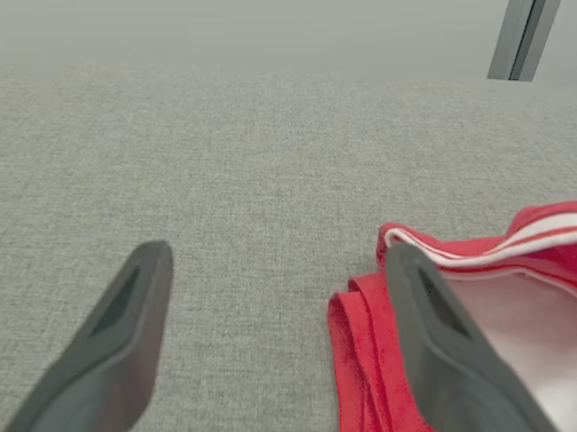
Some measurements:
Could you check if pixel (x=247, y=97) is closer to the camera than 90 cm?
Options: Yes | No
Yes
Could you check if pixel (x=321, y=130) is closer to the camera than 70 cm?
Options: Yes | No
Yes
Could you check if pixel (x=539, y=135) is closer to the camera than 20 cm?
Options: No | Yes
No
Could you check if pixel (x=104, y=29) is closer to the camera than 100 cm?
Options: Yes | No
Yes
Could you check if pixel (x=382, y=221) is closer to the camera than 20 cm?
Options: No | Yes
No
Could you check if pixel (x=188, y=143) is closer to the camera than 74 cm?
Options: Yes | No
Yes
